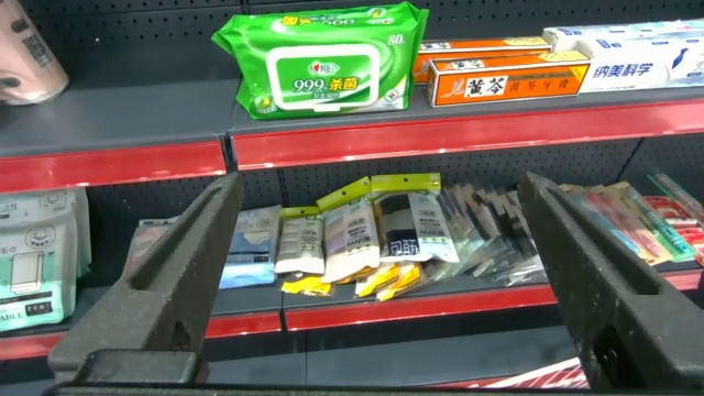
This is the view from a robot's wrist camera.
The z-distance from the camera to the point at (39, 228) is 28.9 in.
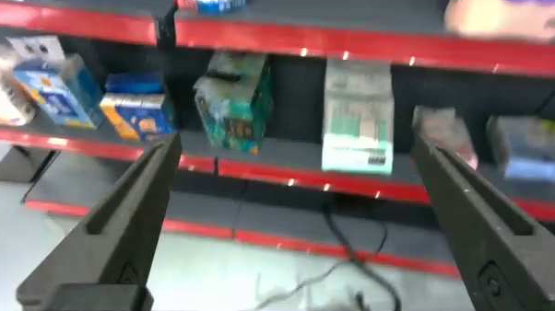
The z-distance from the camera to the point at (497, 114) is 33.1 in.
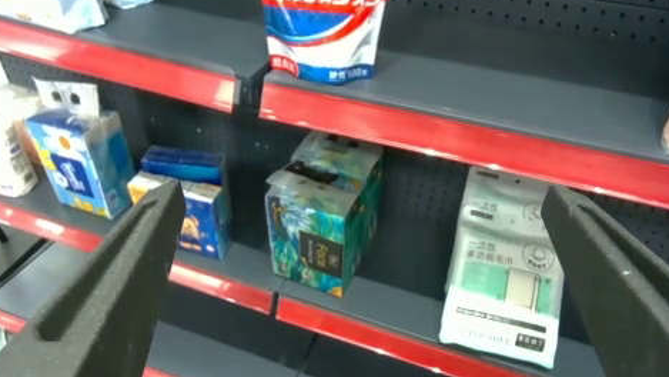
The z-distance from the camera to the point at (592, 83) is 22.3 in.
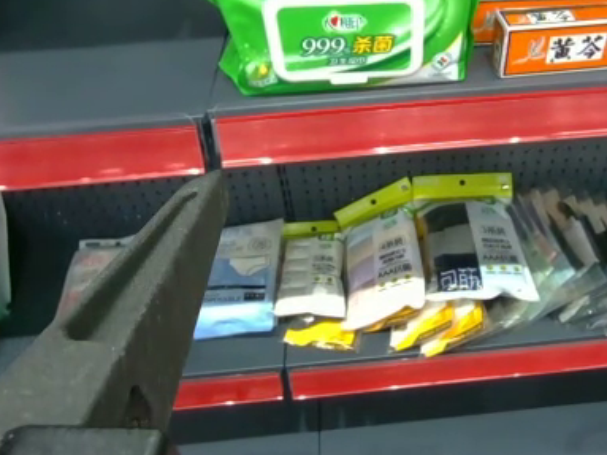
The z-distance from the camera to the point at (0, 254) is 33.1 in.
